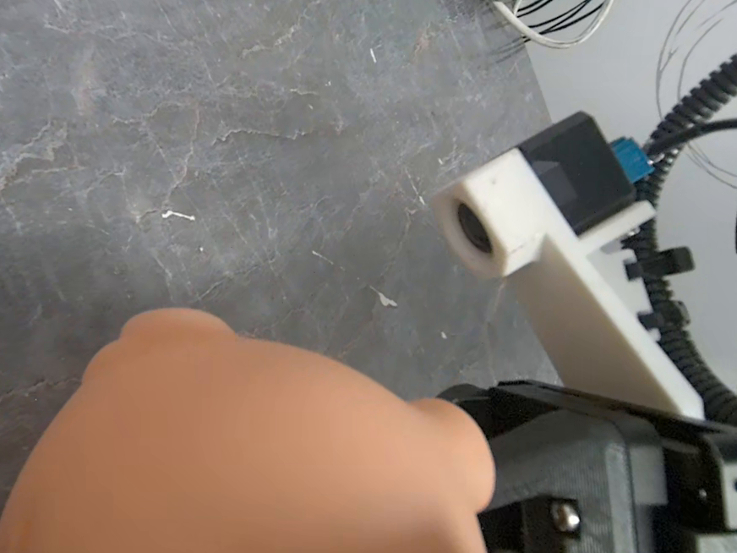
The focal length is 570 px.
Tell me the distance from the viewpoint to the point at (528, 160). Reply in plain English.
Maybe 18.2 cm.
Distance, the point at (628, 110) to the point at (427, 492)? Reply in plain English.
Close to 64.4 cm.
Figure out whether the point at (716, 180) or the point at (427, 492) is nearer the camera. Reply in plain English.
That's the point at (427, 492).
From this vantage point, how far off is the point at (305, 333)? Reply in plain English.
24.7 cm or so.
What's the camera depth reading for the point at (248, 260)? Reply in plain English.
Somewhere near 22.6 cm.
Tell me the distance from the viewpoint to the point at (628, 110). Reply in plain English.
It's roughly 66.8 cm from the lens.
